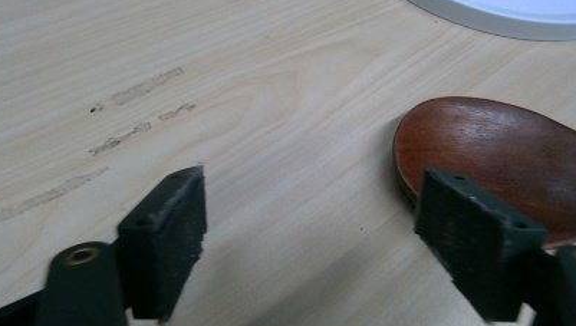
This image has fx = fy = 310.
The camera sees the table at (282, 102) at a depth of 161 mm.
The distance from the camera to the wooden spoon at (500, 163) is 144 mm.
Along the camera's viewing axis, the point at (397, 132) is 145 mm out.
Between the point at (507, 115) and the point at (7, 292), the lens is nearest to the point at (7, 292).
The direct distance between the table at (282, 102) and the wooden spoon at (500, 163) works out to 107 mm.
